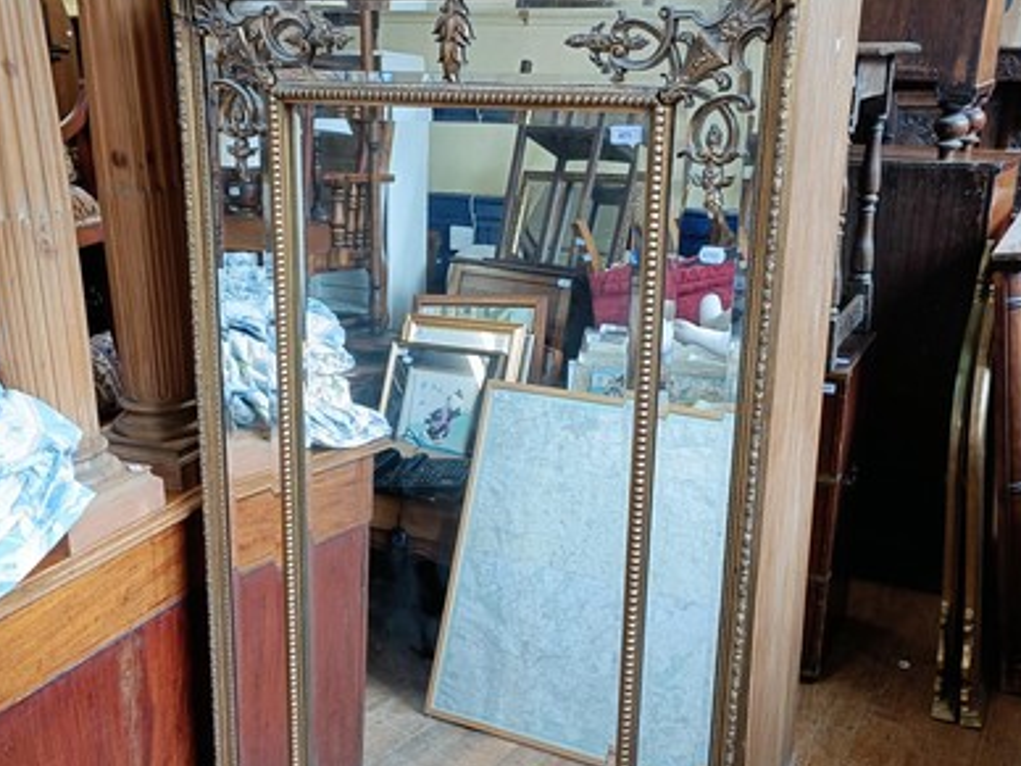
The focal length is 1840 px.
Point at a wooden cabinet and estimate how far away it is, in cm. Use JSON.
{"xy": [917, 354], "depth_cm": 438.4}
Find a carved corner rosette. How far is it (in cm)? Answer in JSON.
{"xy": [696, 77], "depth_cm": 231.3}
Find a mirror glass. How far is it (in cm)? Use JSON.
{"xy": [480, 493], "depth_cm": 279.6}
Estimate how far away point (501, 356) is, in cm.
272.8
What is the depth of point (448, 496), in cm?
282.2
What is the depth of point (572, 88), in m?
2.389
